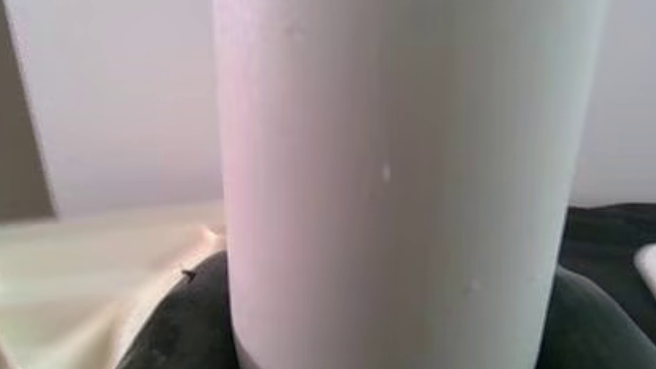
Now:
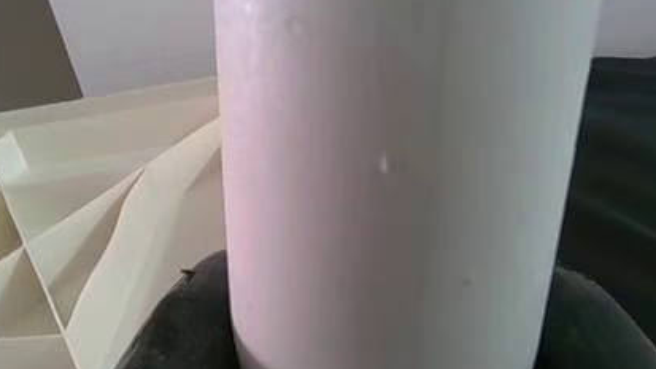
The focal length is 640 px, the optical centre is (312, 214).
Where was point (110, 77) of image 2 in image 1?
[84, 200]
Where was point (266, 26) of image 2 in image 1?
on the gripper
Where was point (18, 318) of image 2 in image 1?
out of view
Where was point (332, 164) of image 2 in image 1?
moved
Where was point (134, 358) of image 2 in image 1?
on the gripper
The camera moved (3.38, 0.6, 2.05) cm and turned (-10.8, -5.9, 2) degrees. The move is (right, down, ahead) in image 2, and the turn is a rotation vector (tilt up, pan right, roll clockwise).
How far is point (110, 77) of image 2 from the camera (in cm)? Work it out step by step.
Same point in image 1: (84, 200)
Lens distortion: small
With the camera's turn undone = (84, 200) rotated by (10.8, 5.9, -2) degrees = (150, 86)
Shift in x = 150 − 110 = 40 px
Pixels from centre = 150 − 312 = -162 px
Depth = (focal length × move right − pixels from centre × move ahead) ÷ shift = (640 × 3.38 − (-162) × 2.05) ÷ 40 = (2163.2 − (-332.1)) ÷ 40 = 2495.3 ÷ 40 = 62.4 cm
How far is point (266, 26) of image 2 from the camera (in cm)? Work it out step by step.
Same point in image 1: it moves with the camera, so can't triangulate
Depth ≈ 5.6 cm
